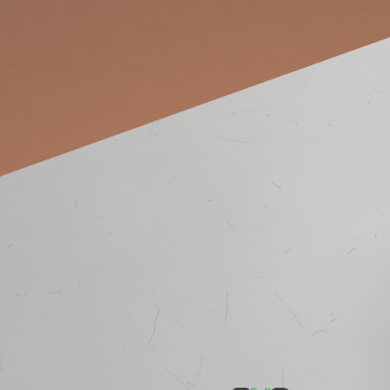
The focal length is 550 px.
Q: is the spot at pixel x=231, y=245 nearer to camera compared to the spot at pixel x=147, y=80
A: Yes
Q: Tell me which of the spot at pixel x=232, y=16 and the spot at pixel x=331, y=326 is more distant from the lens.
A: spot at pixel x=232, y=16
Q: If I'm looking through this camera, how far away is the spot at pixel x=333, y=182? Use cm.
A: 31.5
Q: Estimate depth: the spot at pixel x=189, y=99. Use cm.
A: 194.0
